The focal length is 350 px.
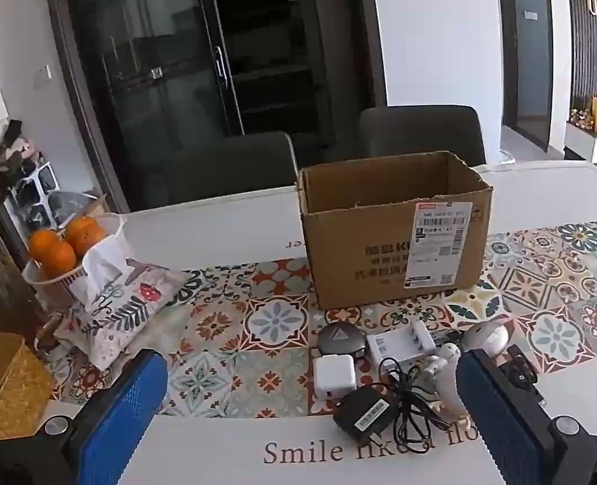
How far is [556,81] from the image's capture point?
2.155m

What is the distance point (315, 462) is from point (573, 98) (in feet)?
10.283

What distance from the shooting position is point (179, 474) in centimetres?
30.6

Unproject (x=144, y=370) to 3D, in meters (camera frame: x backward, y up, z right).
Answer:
(-0.097, -0.039, -0.048)

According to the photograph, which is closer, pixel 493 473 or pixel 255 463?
pixel 493 473

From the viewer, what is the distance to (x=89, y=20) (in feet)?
4.422

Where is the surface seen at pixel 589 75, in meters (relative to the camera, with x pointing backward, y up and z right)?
(-1.875, 1.400, 2.352)

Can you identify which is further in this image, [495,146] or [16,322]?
[495,146]

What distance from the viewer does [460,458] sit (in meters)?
0.272

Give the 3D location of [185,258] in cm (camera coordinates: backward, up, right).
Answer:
(-66.8, -3.1, -22.4)

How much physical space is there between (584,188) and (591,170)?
0.143 metres

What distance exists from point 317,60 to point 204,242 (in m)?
1.350

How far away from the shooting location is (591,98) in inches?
77.07

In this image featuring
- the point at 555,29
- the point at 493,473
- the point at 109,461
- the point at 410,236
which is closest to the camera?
the point at 109,461

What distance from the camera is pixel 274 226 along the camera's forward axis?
710 millimetres

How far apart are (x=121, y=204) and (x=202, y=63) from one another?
955 millimetres

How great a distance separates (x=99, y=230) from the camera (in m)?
0.609

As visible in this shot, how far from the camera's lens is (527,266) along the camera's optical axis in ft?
1.555

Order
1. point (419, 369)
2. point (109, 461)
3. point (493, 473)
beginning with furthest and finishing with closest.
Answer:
1. point (419, 369)
2. point (493, 473)
3. point (109, 461)

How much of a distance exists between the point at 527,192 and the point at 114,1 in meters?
1.969

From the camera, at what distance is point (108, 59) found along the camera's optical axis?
1493mm

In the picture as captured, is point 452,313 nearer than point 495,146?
Yes

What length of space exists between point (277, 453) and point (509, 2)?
4286 millimetres
